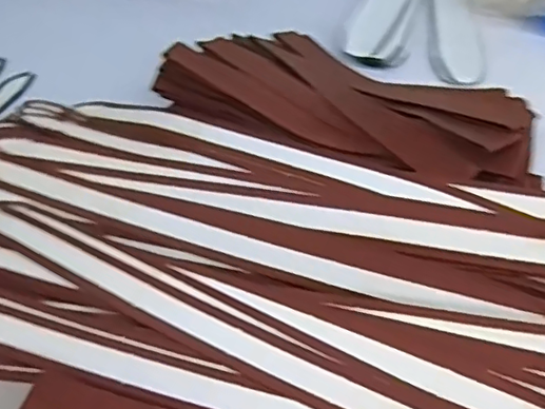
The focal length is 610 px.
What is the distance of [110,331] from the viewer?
45.8 centimetres

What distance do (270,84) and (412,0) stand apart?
30.6cm

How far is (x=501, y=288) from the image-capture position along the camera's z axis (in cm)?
50.9

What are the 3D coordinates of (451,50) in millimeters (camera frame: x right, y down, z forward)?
(220, -193, 800)

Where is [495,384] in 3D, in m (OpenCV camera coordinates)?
(0.150, 0.123, 0.436)

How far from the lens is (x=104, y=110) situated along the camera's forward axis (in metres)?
0.654

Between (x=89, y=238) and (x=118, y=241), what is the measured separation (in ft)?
0.086

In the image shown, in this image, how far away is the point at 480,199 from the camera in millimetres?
528

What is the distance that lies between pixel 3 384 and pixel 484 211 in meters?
0.403

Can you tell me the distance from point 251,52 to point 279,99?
10.3cm

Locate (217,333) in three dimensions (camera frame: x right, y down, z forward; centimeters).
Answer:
(-4.3, 9.7, 45.8)

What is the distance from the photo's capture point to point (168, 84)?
0.634 metres

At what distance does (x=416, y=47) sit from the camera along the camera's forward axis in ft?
2.650

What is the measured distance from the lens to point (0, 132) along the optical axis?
607 mm

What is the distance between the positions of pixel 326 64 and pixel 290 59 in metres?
0.044

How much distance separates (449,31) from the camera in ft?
2.738

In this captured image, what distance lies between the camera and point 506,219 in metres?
0.513
